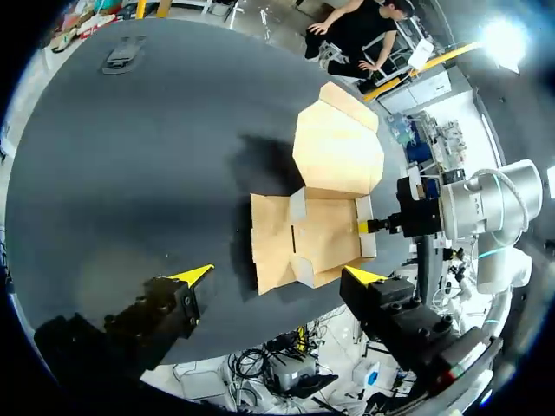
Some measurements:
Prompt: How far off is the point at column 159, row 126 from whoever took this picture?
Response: approximately 7.8 inches

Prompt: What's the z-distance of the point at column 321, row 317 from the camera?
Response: approximately 49.1 inches

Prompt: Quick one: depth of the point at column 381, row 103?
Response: approximately 126.5 inches

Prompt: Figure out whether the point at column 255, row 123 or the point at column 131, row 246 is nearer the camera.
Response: the point at column 131, row 246

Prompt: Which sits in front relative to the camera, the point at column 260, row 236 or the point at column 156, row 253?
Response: the point at column 156, row 253

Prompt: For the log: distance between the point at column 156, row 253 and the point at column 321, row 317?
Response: approximately 57.6 inches

